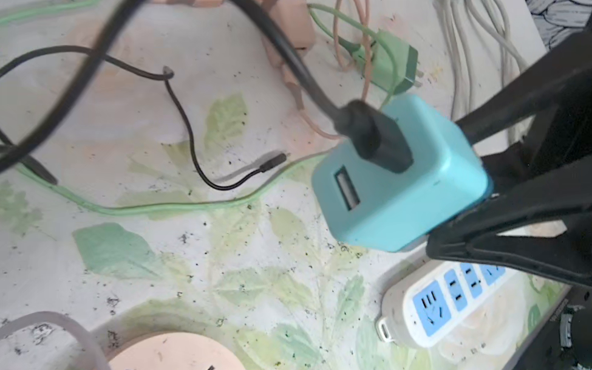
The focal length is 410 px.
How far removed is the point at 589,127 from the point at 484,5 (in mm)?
432

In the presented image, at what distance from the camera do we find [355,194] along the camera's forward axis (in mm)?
112

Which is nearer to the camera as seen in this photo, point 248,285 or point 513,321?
point 248,285

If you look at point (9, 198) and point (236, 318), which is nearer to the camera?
point (9, 198)

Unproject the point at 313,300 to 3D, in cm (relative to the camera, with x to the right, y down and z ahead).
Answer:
(1.4, 8.4, 31.1)

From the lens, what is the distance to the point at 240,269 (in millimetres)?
292

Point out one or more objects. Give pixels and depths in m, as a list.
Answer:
- teal charger (421, 200): 0.107 m

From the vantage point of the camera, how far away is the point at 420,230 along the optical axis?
4.87 inches

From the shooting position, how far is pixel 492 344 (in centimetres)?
38.4

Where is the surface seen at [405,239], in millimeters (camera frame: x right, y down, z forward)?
(35, 16, 125)

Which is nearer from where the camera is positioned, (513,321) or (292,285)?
(292,285)

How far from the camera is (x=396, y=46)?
1.276ft

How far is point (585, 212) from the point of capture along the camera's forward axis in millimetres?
118

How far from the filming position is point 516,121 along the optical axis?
14.0cm

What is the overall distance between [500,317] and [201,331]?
0.998ft

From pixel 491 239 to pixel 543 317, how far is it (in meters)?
0.385

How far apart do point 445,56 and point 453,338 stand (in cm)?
28.9

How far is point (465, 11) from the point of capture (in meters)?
0.500
